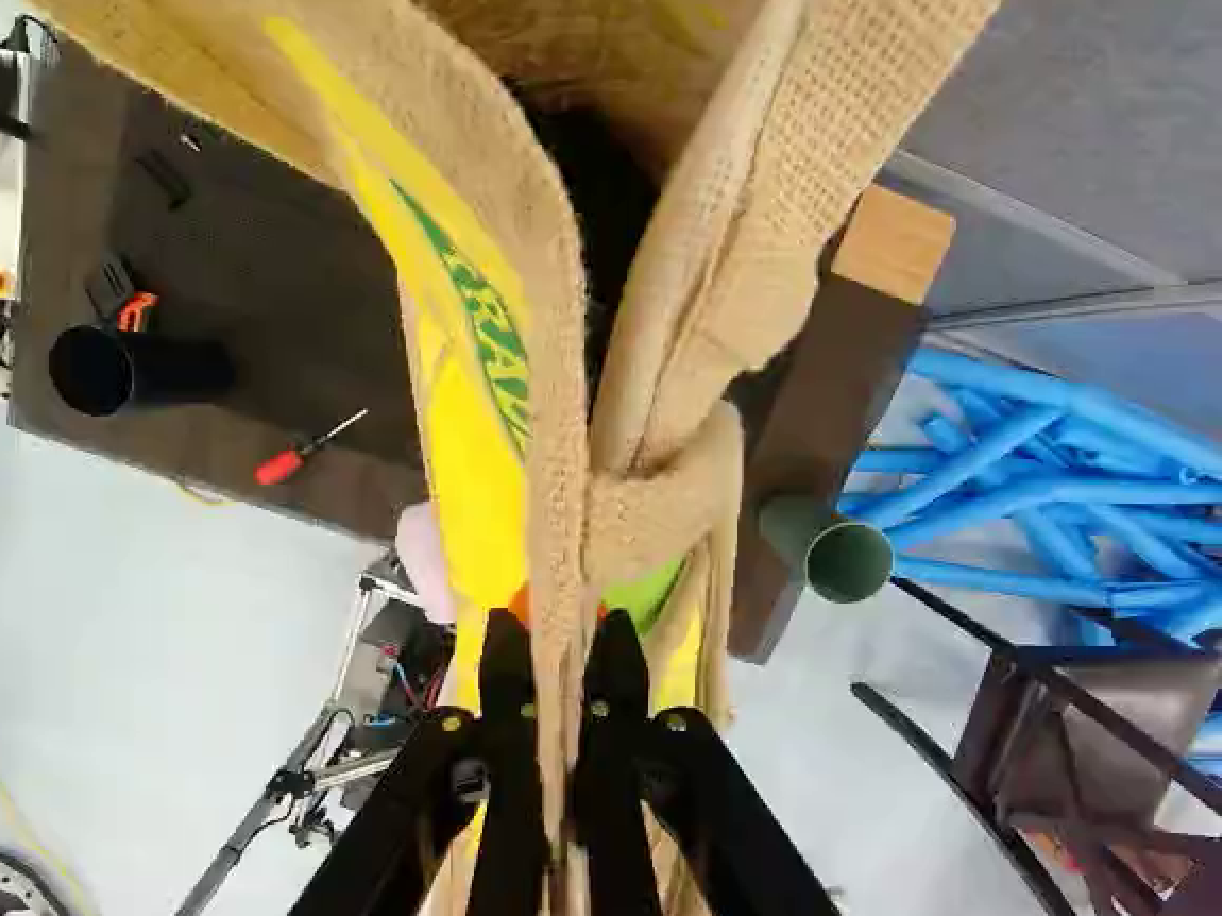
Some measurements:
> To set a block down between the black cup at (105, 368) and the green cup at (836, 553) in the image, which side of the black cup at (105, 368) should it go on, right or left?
right
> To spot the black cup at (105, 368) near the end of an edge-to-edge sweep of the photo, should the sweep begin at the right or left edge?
right
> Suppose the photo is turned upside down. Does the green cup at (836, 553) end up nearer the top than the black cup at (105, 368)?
yes
